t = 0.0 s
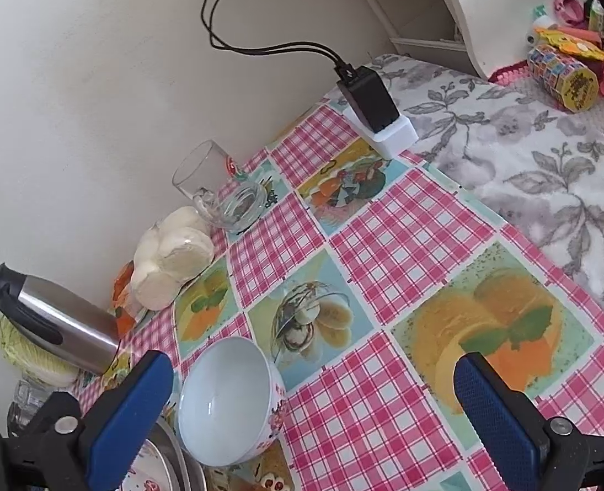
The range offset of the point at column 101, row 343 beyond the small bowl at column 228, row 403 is 23cm.
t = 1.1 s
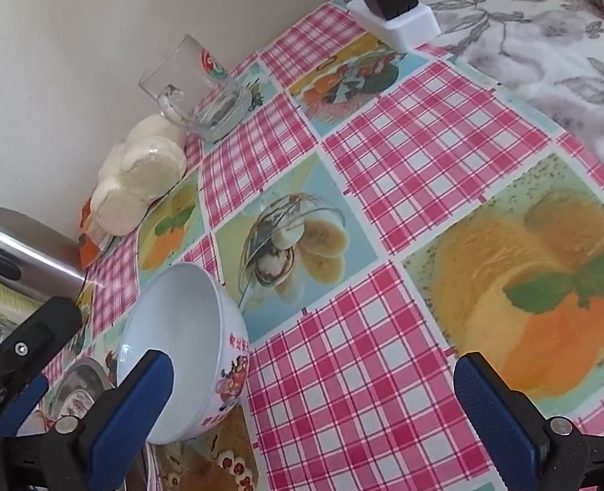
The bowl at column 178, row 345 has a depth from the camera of 22cm.
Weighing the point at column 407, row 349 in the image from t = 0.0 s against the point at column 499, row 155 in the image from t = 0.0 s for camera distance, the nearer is the point at column 407, row 349 in the image from t = 0.0 s.
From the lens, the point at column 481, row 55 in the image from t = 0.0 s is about 32cm away.
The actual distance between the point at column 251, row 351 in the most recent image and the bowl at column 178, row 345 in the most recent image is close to 5cm.
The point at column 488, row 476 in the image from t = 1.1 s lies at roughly 11cm from the camera.
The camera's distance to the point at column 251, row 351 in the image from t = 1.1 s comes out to 21cm.
